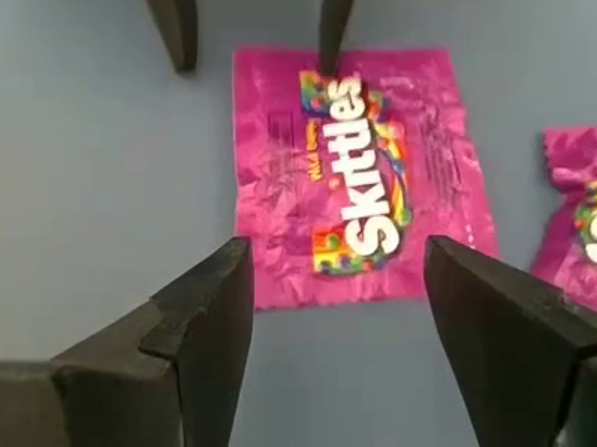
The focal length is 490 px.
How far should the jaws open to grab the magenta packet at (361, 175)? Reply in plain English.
Somewhere near 2.9 inches.

